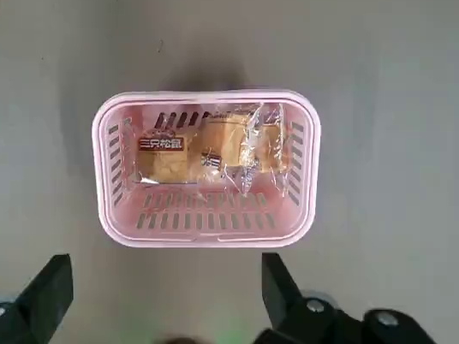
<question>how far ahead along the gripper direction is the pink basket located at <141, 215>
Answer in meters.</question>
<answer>Looking down the gripper's axis, the fingertips are behind the pink basket located at <141, 215> by 0.324 meters.</answer>
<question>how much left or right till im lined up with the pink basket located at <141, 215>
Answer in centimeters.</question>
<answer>Centering the tool tip on the pink basket located at <141, 215> calls for a sideways translation of 6.1 centimeters left.</answer>
